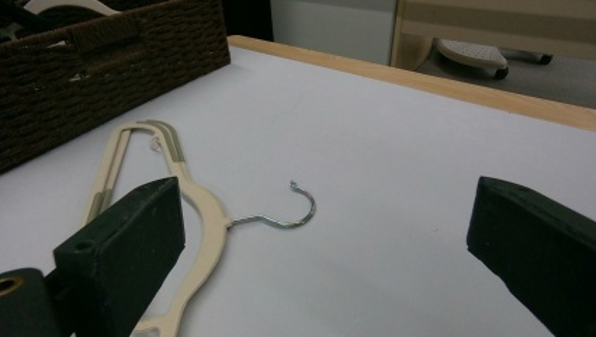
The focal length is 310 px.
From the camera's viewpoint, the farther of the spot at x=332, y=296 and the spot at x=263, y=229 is the spot at x=263, y=229.
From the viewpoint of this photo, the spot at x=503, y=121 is 35.8 cm away.
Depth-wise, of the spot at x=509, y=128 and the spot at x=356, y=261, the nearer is the spot at x=356, y=261.
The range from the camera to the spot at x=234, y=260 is 24.6 cm.
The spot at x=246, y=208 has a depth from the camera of 28.7 cm.
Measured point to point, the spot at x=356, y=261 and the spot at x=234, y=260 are 9.7 cm apart.
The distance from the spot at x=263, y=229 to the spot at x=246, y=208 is 3.1 cm.
